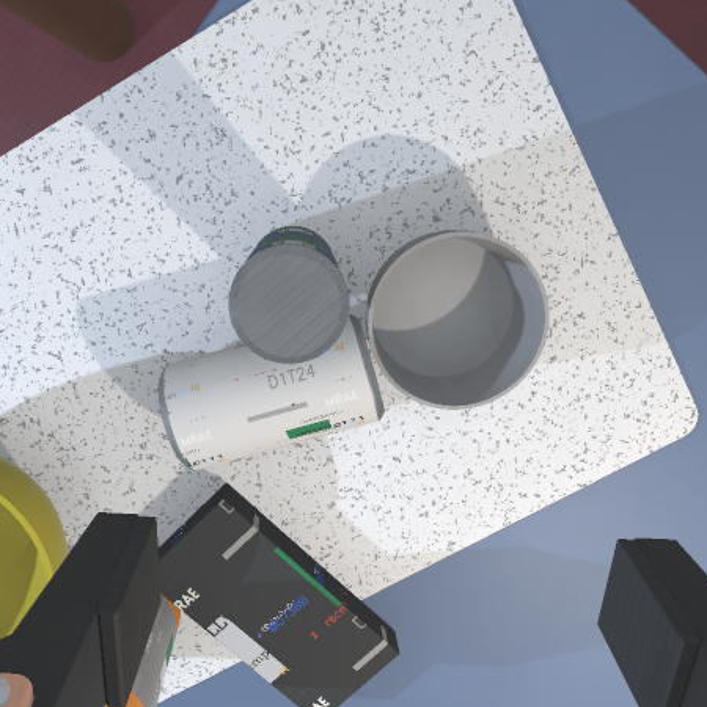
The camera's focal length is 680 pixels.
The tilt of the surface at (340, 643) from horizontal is 0°.
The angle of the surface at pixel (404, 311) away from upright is 90°.
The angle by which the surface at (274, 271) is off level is 0°.
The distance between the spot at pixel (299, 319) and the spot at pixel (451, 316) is 16 centimeters.
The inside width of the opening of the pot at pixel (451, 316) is 10 centimeters.
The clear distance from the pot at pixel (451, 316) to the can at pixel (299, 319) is 2 centimeters.
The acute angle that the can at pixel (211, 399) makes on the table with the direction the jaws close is 18°.
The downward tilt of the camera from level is 75°.
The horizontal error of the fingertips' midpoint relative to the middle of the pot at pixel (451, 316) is 8 centimeters.
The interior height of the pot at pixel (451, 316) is 5 centimeters.
